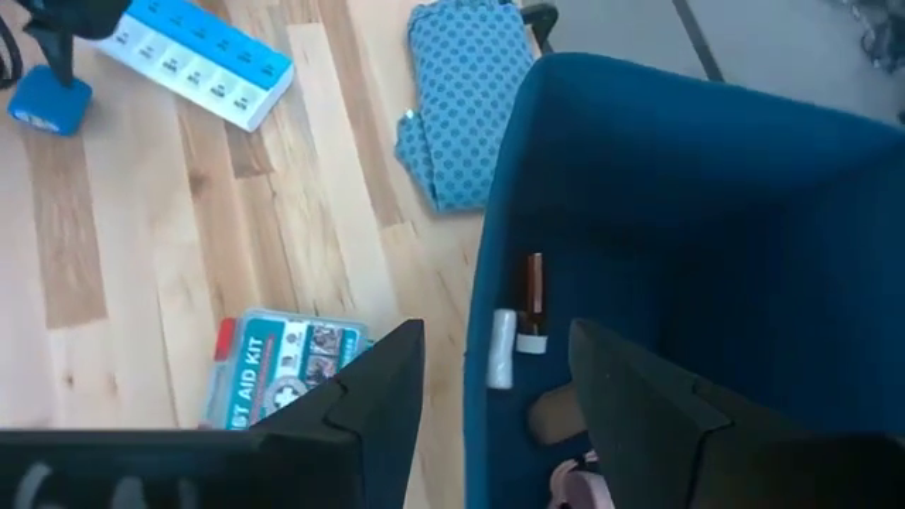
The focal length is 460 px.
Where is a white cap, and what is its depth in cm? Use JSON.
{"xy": [529, 344], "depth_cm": 46.6}
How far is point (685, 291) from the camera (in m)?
0.48
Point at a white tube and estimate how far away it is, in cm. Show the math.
Location: (504, 361)
Endpoints: (499, 388), (503, 310)
Apparent size = √((503 - 499)² + (388 - 310)²) = 78 px
True size ≈ 7.6 cm
Depth = focal length · true size / apparent size = 460 · 7.6 / 78 = 44.8 cm
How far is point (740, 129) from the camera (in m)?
0.32
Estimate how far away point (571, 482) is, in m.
0.43
